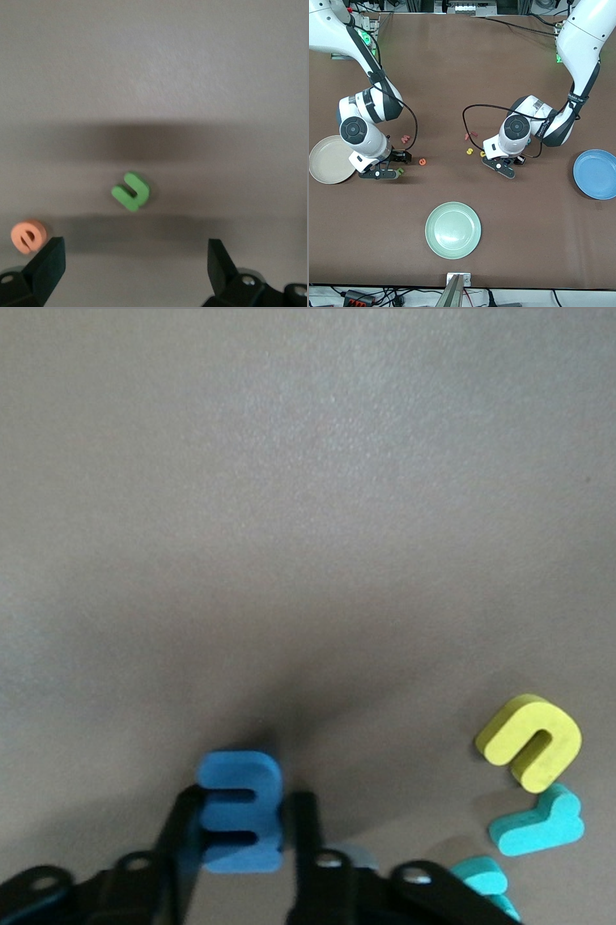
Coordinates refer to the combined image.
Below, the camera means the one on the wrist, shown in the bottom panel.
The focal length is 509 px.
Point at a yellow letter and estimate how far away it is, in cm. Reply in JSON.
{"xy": [529, 740], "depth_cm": 15.1}
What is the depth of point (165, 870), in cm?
11.9
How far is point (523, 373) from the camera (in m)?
0.13
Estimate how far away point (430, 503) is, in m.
0.14
